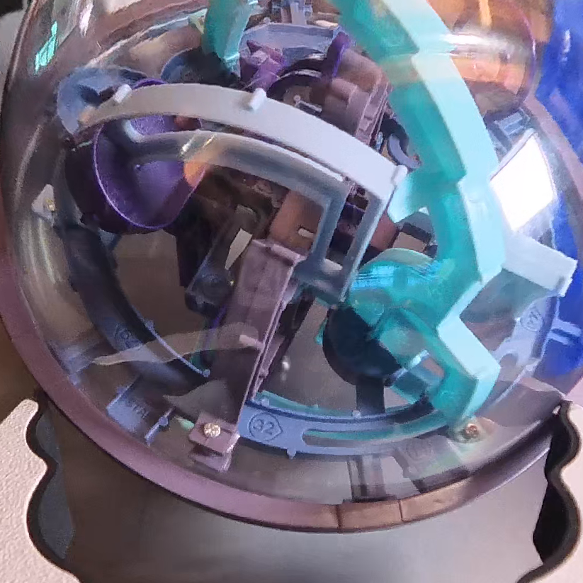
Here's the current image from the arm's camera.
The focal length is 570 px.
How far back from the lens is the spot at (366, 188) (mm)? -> 104 mm
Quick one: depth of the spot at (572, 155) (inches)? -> 4.5 in
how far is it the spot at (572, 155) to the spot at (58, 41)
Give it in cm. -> 10.1 cm
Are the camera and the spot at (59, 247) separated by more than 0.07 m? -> Yep
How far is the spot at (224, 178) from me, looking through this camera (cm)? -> 11.3 cm
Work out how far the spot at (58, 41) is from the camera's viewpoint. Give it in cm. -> 12.8 cm
